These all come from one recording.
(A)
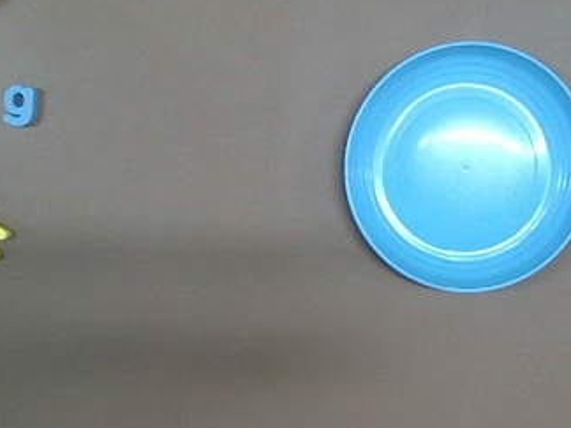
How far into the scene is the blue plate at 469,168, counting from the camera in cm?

54.8 cm.

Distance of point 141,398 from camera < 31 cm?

No.

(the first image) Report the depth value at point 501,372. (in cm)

55.7 cm.

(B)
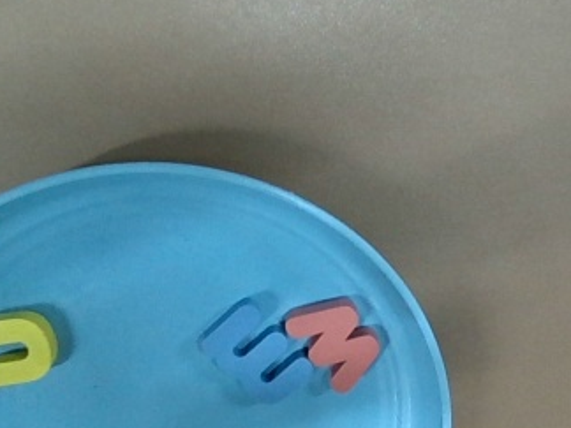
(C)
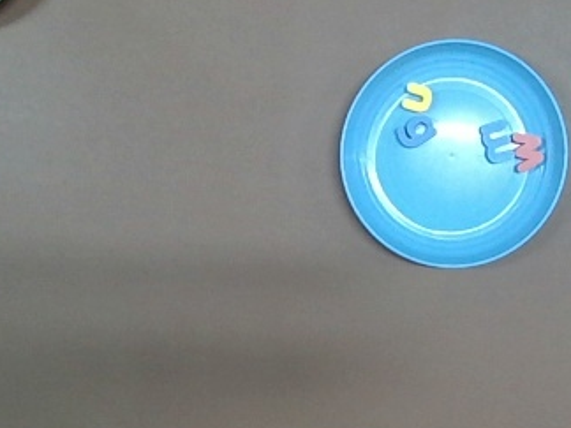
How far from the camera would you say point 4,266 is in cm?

68.1 cm.

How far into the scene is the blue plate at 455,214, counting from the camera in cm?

60.5 cm.

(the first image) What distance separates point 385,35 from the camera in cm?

55.5 cm.

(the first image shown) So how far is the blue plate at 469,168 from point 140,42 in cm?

28.6 cm.

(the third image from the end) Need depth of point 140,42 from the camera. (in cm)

58.2 cm.

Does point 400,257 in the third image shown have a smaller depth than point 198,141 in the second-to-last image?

No.

